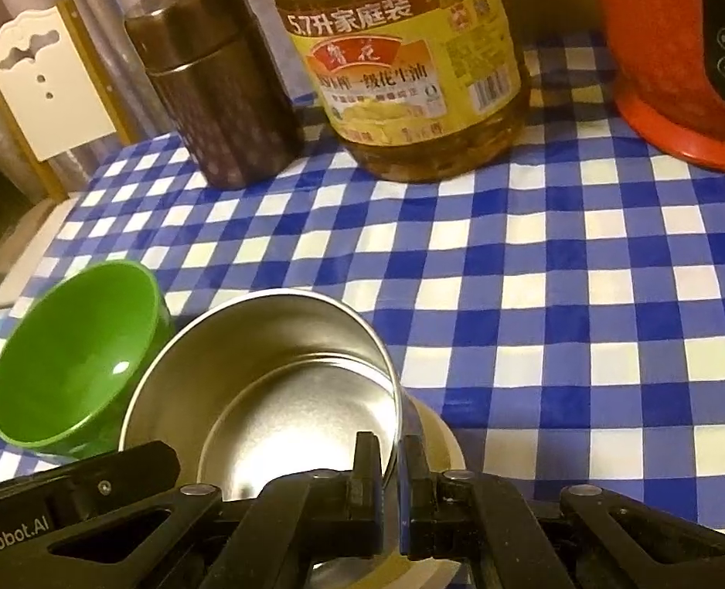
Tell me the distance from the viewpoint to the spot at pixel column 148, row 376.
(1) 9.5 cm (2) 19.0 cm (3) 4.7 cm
2

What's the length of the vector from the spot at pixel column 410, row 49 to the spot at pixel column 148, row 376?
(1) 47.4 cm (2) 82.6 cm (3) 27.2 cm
3

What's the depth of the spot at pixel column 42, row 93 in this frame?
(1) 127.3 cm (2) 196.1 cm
1

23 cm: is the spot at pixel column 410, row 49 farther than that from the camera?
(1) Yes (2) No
1

